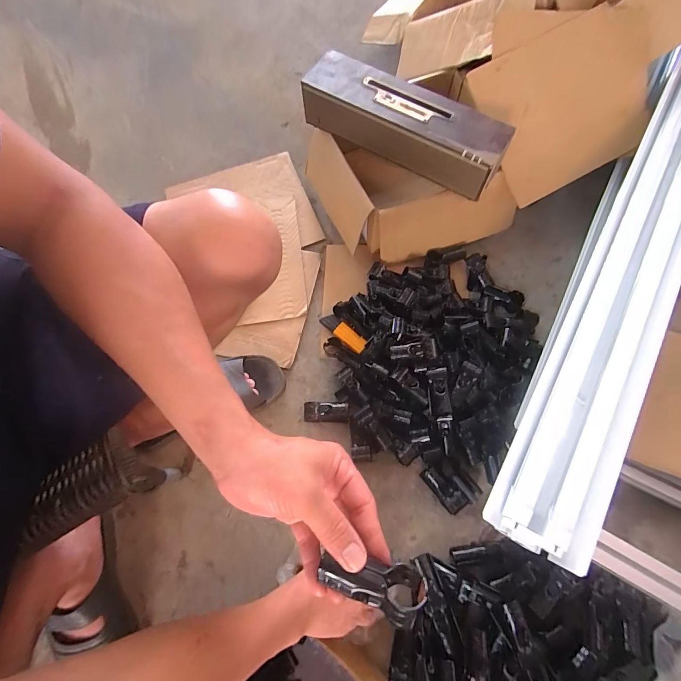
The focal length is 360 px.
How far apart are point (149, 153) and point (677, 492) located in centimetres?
130.7

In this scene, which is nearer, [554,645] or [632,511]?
[554,645]

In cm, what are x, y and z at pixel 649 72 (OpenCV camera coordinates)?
(61.5, -53.2, 69.7)

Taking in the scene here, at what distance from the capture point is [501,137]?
596 millimetres

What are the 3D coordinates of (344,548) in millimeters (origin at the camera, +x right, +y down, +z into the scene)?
(4, 155, 271)

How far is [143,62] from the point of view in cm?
105.8

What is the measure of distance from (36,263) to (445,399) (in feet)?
1.74

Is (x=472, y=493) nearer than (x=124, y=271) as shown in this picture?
No

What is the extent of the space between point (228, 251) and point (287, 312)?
0.39m

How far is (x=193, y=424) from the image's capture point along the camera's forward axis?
291 millimetres

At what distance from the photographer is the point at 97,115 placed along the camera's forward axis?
102.0 centimetres

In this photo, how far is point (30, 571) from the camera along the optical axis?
1.544 ft

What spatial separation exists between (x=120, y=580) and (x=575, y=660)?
0.70 m

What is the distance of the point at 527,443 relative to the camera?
0.49 metres

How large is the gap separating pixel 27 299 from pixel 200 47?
3.256ft

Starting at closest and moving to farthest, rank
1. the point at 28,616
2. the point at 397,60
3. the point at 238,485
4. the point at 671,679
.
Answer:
1. the point at 238,485
2. the point at 28,616
3. the point at 671,679
4. the point at 397,60

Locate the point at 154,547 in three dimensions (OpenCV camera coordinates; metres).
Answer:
(-0.307, 0.343, 0.613)

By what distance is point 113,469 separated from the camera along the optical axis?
0.46 meters

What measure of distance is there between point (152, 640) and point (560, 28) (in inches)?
42.68

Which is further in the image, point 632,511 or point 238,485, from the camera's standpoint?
point 632,511

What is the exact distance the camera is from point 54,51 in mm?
1103

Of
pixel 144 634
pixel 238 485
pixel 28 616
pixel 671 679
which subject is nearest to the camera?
pixel 238 485

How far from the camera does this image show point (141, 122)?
0.97m
